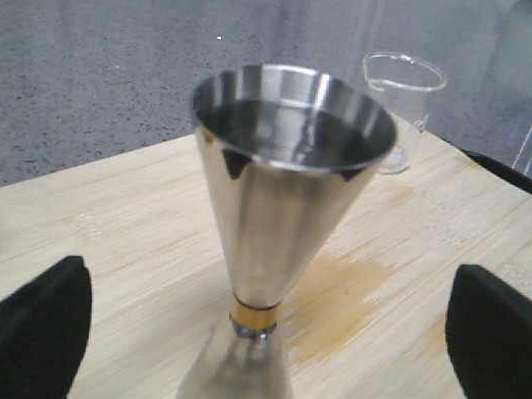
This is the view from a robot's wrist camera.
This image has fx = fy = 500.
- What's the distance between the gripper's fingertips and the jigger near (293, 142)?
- 1.6 inches
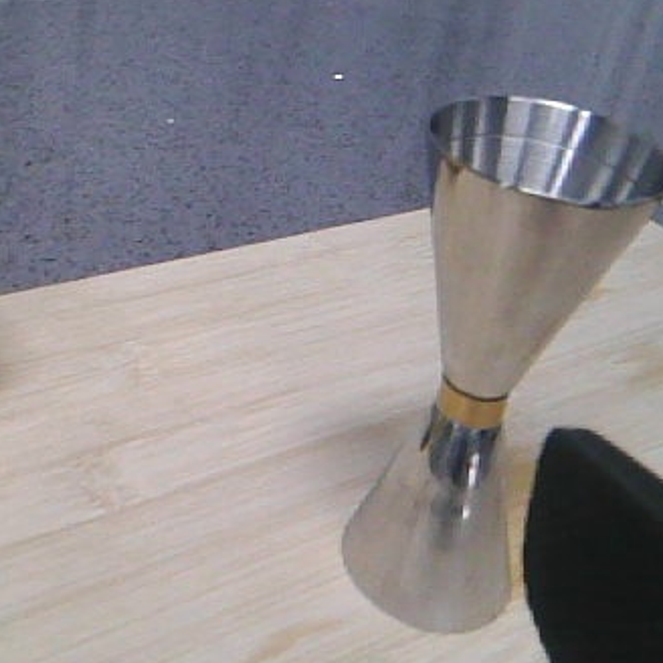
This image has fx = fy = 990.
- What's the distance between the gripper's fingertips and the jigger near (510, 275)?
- 3.8 inches
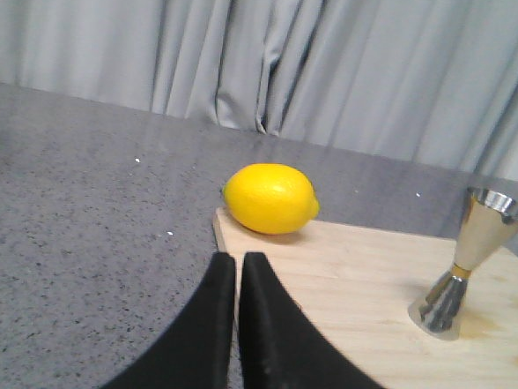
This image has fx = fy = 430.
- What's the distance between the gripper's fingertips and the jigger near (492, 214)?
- 10.0 inches
